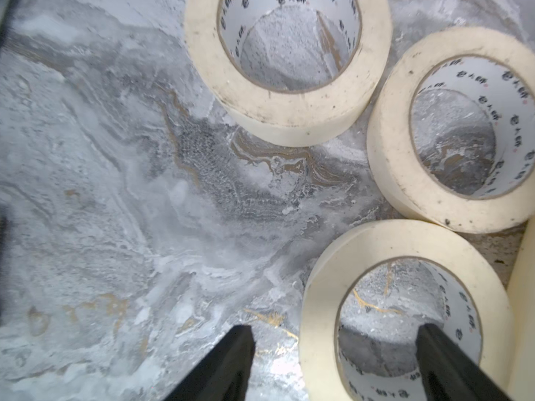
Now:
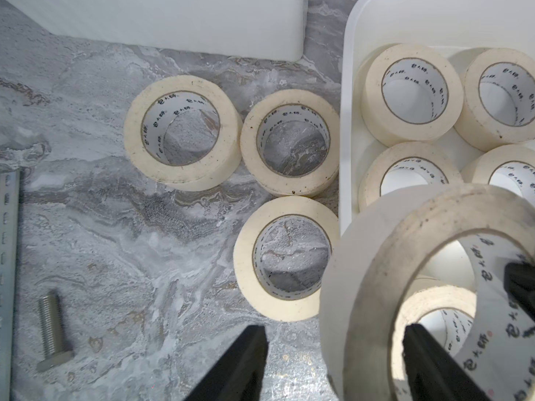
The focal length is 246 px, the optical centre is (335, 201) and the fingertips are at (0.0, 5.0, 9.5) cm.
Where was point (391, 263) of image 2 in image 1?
out of view
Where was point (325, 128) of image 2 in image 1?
[530, 128]
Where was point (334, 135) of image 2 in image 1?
out of view
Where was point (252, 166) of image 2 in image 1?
[390, 143]
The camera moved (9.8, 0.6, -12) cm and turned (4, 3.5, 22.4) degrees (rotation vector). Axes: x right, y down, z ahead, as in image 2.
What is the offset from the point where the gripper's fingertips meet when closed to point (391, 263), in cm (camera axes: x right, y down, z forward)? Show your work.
Same point in image 1: out of view, so can't triangulate
Depth by eye ~ 9.2 cm
Right of the camera = (x - centre x) * depth / focal length = (391 - 335) * 9.2 / 246 = 2.1 cm
Down from the camera = (y - centre y) * depth / focal length = (263 - 201) * 9.2 / 246 = 2.3 cm
From the fingertips = (right, down, depth) - fingertips = (2.1, 2.3, 9.2) - (0.0, 5.0, 9.5) = (2.1, -2.7, -0.3) cm
Would closing now pinch that exact spot? no
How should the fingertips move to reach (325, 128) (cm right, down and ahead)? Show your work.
Same point in image 1: (530, 128)
Lens distortion: small
Corrected for the turn = (530, 128) rotated by (-4, -3.5, -22.4) degrees = (466, 87)
Parallax in x = 466 - 325 = 141 px
Pixels from centre = 466 - 335 = 131 px
Depth = (focal length * move right - pixels from centre * move ahead) / parallax = (246 * 9.8 - 131 * (-12)) / 141 = (2410.8 - (-1572)) / 141 = 3982.8 / 141 = 28.2 cm
Right of the camera ~ -1.1 cm
Down from the camera ~ -7.8 cm
From the fingertips = (right, down, depth) - fingertips = (-1.1, -7.8, 28.2) - (0.0, 5.0, 9.5) = (-1.1, -12.8, 18.7) cm
Would closing now pinch that exact spot? no
